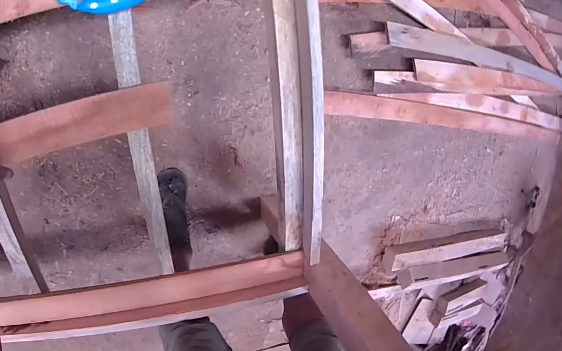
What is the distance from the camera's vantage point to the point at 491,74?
1.15 meters

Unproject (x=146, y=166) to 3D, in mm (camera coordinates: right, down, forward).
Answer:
(-231, -19, 567)

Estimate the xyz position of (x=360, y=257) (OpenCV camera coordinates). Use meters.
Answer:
(0.321, 0.312, 1.304)

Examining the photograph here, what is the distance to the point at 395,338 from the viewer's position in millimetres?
506

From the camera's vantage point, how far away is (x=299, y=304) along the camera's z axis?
32.92 inches

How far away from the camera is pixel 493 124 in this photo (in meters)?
1.32

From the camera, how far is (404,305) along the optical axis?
146.4cm

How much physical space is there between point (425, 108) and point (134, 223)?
3.379 ft

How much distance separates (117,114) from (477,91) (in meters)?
1.27

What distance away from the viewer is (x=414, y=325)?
1.50 m

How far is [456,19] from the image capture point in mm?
1029

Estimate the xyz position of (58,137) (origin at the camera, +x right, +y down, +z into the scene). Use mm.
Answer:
(-343, -68, 456)

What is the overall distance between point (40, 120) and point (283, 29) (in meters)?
0.43

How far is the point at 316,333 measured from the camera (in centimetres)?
71.8

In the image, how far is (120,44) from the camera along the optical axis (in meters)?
0.48

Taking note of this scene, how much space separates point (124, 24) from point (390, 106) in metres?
0.85
